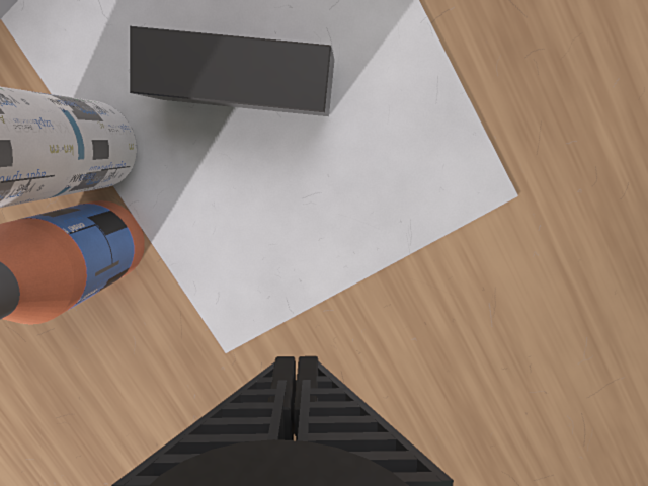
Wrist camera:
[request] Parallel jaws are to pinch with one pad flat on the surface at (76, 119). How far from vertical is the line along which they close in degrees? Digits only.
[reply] 90
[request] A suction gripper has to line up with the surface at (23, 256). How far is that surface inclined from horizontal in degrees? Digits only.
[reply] 59
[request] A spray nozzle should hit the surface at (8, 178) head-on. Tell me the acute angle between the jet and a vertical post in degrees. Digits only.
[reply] 90
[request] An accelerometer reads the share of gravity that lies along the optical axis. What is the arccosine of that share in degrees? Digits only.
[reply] 13
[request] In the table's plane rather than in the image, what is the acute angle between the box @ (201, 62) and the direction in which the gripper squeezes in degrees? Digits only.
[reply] 6
